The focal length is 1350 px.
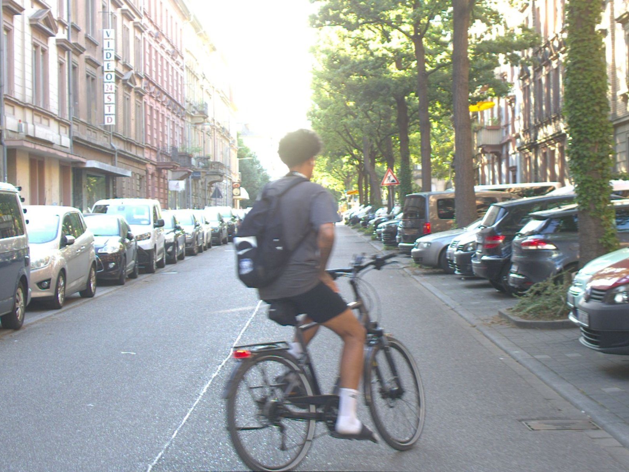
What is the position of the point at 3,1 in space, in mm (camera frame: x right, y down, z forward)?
(-9052, -6769, 39021)

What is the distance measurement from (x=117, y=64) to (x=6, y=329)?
41.5m

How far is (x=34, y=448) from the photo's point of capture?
8672 millimetres

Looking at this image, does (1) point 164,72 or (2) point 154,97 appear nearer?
(2) point 154,97

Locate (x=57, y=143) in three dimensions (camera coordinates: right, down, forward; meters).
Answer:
(-8.29, -2.97, 43.22)

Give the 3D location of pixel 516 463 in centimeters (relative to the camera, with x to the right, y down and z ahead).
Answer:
(121, 136, 811)

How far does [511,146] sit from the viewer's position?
3066 inches

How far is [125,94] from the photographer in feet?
190

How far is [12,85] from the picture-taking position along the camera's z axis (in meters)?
39.8

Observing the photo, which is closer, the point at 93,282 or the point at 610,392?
the point at 610,392

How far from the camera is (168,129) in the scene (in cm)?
7746

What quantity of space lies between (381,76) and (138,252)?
31.2m

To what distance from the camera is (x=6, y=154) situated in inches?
1550

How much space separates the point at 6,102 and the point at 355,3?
12854mm

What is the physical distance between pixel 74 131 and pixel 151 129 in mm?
21991

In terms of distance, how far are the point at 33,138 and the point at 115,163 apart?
515 inches

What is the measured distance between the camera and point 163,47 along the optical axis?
7683 centimetres

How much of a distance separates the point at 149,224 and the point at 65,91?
16.5 metres

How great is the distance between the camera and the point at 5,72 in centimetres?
3921

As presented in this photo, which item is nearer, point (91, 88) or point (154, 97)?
point (91, 88)

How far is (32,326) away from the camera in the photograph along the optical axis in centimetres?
1803

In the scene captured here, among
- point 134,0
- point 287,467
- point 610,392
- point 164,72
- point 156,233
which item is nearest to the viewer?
point 287,467

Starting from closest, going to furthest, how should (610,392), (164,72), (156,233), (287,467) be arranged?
(287,467)
(610,392)
(156,233)
(164,72)
